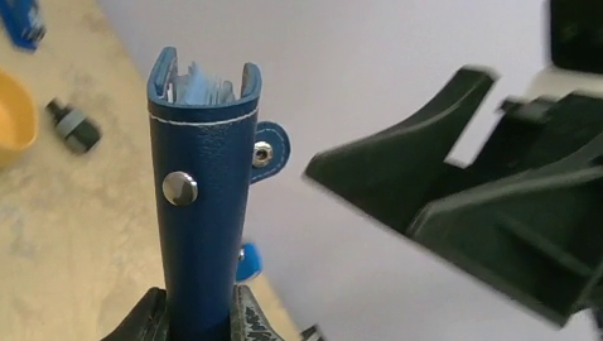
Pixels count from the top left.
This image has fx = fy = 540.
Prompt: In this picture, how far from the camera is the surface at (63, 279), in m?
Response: 0.483

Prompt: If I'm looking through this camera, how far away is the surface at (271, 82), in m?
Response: 0.766

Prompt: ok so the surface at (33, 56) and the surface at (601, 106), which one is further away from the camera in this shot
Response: surface at (33, 56)

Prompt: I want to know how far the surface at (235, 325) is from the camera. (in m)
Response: 0.107

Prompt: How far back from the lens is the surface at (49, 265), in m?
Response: 0.479

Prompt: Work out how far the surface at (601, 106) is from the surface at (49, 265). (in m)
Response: 0.444

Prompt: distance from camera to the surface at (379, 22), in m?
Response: 0.711

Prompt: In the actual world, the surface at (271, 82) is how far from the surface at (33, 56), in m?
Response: 0.313

